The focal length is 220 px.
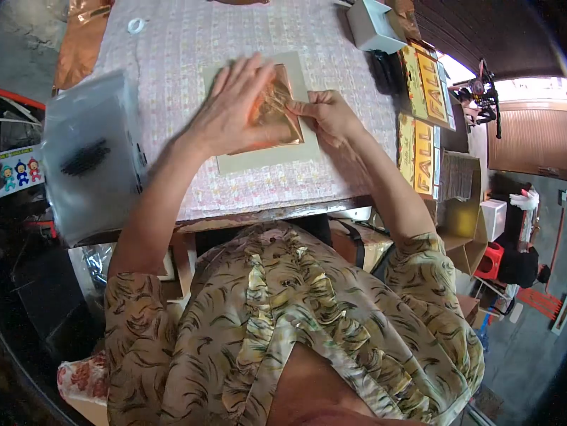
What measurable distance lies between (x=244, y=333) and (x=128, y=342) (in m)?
0.133

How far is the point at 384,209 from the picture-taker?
0.338 metres

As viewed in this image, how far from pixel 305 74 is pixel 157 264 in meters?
0.413

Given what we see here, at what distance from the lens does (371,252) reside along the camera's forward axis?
25.13 inches

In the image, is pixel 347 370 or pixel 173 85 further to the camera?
pixel 173 85

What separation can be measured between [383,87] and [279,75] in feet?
0.775

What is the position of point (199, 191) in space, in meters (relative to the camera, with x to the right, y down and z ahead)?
(-0.132, -0.034, 0.329)

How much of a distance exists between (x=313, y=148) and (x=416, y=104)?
270 mm

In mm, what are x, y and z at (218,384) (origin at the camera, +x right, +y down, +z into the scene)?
(-54, 155, 146)

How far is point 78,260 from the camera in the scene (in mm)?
691

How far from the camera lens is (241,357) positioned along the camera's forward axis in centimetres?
17.0

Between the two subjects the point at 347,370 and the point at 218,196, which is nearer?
the point at 347,370

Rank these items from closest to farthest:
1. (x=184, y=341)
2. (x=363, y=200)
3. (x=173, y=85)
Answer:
(x=184, y=341) → (x=173, y=85) → (x=363, y=200)

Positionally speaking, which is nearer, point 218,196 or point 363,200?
point 218,196

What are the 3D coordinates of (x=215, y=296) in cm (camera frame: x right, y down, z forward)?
(-7.8, 9.9, 23.7)

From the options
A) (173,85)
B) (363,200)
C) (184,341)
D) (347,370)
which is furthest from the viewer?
(363,200)

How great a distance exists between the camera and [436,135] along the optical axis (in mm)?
429

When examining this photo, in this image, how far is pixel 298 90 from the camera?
318 millimetres

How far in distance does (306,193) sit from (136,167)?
288 millimetres

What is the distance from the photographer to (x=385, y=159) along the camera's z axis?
30.4 cm

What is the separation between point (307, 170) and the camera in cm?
37.6

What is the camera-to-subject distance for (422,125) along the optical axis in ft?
1.351

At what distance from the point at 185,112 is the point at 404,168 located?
17.44 inches
